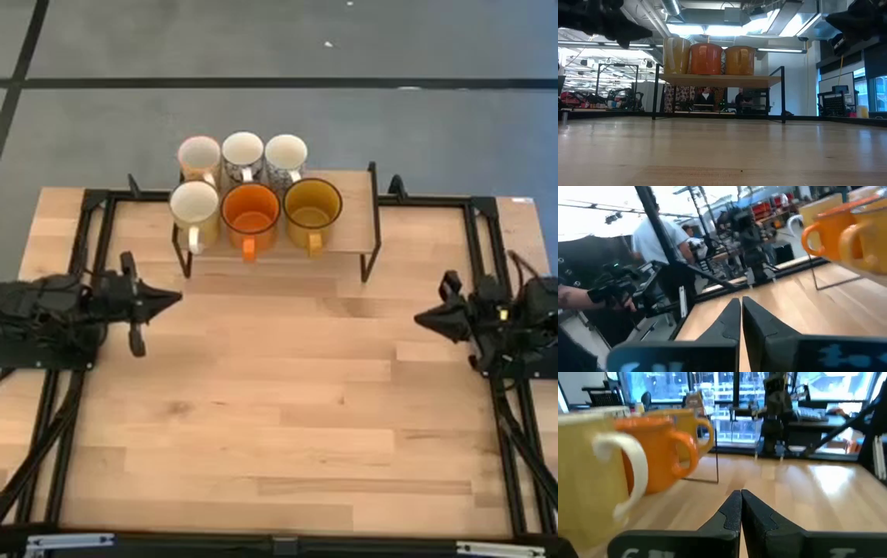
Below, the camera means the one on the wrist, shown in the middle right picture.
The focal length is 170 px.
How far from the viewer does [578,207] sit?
2860 mm

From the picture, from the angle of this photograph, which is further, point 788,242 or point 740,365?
point 788,242

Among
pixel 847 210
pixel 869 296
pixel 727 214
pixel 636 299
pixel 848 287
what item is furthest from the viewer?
pixel 636 299

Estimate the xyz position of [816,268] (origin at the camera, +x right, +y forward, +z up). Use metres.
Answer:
(0.399, 0.694, 0.041)

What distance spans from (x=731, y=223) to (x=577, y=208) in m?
3.53

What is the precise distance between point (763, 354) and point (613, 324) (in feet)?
9.19

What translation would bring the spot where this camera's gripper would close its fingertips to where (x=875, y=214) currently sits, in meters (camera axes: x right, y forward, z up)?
(0.194, 0.110, 0.103)

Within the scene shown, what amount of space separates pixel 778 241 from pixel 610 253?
2727mm

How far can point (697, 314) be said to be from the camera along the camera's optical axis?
2.314ft

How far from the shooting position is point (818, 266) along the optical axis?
71.1 cm

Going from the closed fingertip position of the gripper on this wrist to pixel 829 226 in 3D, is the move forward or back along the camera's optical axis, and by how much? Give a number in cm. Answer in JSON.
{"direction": "forward", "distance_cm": 20.8}

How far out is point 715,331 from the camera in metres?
0.06

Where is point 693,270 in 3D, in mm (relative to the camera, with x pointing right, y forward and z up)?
(-138, 795, 42)

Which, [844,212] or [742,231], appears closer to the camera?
[844,212]

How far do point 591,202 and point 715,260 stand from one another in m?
2.75

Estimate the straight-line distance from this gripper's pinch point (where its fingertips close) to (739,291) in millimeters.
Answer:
668

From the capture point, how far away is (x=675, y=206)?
158.97 inches

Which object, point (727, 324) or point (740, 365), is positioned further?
point (740, 365)

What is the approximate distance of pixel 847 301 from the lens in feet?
1.45

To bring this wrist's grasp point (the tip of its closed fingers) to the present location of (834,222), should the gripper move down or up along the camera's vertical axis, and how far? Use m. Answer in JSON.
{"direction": "up", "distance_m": 0.123}

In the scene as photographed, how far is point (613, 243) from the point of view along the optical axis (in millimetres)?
2657

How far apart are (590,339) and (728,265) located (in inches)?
78.35

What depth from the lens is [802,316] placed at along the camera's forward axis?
0.45m

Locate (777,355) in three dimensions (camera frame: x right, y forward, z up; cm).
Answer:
(1.8, 5.2, -2.4)

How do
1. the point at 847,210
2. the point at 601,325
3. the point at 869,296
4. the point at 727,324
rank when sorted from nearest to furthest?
the point at 727,324, the point at 847,210, the point at 869,296, the point at 601,325

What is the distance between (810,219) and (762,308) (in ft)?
1.36

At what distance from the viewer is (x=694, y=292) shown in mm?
840
